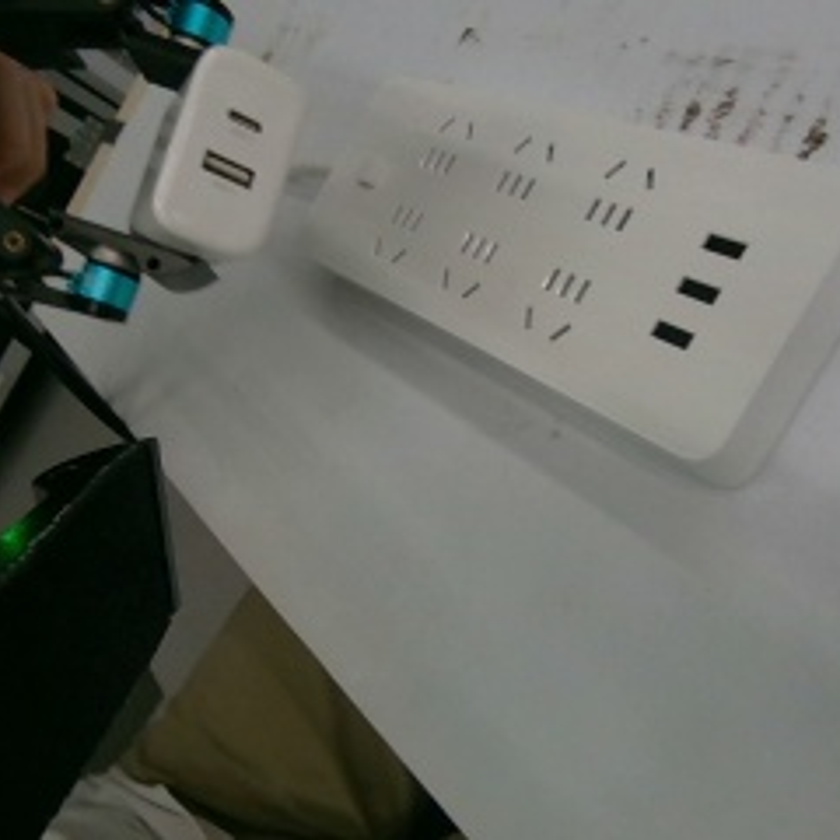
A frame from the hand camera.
Q1. If you extend the line from the charger near (229, 127) through the white power strip near (649, 260) beyond the white power strip near (649, 260), does it keep heading right or left horizontally?
A1. right

Q2. If the image is rotated 180 degrees, which side of the white power strip near (649, 260) does the charger near (229, 127) end up on: left or right?
A2. right

Q3. If the robot must push one through a tight opening, which is the riskier choice, the charger near (229, 127) or the white power strip near (649, 260)?
A3. the white power strip

Q4. When handing tools across in bottom-to-top image order, which of the charger near (229, 127) or the white power strip near (649, 260) passes over first?
A4. the white power strip

Q5. Which of the white power strip near (649, 260) or the charger near (229, 127) would throw a shadow covering more area if both stood equally far from a single light?
A5. the white power strip

